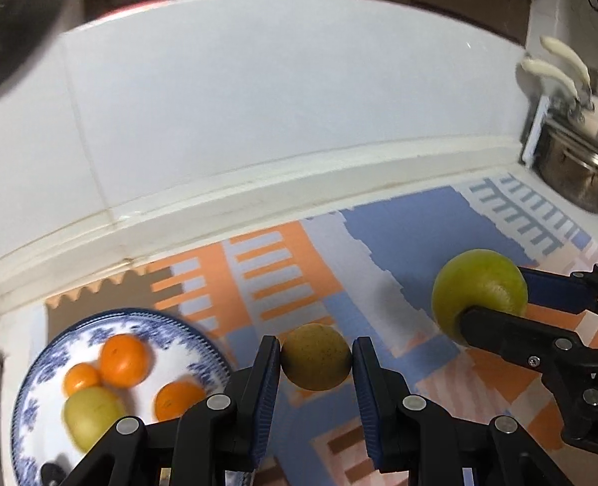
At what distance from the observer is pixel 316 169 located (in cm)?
34.6

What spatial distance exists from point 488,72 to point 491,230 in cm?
26.0

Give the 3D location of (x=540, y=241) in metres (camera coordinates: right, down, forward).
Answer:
(0.322, -0.009, 0.321)

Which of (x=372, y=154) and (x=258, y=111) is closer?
(x=258, y=111)

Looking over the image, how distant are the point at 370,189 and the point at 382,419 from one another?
1.129ft

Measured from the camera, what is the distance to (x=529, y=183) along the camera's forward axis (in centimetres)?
43.9

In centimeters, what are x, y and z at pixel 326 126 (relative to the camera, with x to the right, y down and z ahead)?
(2.9, -13.1, 32.7)

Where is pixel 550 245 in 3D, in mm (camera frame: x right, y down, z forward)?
(337, -4, 314)

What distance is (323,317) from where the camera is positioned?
24.5 cm

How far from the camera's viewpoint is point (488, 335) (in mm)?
110

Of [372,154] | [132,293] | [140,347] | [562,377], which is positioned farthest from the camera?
[372,154]

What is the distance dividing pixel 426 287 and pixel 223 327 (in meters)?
0.18

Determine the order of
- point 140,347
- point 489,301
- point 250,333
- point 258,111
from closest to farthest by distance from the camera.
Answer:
point 489,301 → point 140,347 → point 250,333 → point 258,111

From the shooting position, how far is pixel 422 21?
27.5cm

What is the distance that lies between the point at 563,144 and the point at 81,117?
0.69 meters

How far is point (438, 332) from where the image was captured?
22.9 cm

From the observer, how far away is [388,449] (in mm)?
62

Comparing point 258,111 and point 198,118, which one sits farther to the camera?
point 258,111

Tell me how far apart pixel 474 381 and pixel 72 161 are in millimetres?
394

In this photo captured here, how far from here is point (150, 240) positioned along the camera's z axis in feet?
0.98

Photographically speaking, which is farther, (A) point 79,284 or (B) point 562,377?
(A) point 79,284

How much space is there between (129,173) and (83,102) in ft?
0.28

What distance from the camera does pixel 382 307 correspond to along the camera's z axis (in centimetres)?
25.1
